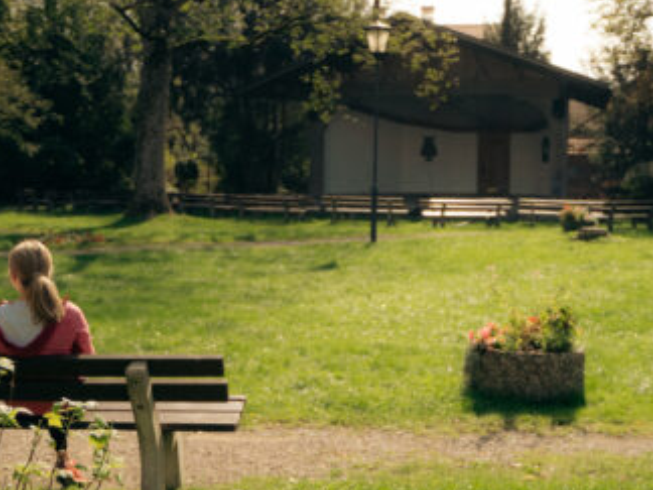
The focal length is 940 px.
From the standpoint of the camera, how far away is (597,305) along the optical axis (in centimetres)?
1293

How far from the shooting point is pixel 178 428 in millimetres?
5382

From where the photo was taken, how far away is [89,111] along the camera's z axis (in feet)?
123

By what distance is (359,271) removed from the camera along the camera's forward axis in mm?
16203

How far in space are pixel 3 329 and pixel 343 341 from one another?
5.58 meters

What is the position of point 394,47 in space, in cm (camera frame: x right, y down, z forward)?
(192, -557, 2642)

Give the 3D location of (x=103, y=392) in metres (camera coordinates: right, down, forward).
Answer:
(-1.16, 0.77, 4.93)

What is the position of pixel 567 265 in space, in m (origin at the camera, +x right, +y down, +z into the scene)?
(4.34, 0.36, 16.65)

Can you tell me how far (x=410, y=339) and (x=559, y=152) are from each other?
24718 millimetres

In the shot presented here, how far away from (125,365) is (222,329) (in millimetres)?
6599

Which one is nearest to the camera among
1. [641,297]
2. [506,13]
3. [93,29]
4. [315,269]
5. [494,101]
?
[641,297]

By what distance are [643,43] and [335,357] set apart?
31967 mm

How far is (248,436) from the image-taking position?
7.54 m

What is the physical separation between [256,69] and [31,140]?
10.2 metres

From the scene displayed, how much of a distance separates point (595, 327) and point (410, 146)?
24.5 metres

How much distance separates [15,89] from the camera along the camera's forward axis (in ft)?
112

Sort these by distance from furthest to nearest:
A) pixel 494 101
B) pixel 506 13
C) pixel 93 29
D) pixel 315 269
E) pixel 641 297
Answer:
pixel 506 13, pixel 494 101, pixel 93 29, pixel 315 269, pixel 641 297

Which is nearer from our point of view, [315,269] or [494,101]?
[315,269]

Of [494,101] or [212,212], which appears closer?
[212,212]

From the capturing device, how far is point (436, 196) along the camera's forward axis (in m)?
35.2

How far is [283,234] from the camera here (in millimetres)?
22689

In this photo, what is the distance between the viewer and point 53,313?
565cm

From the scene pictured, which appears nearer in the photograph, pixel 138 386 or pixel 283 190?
pixel 138 386
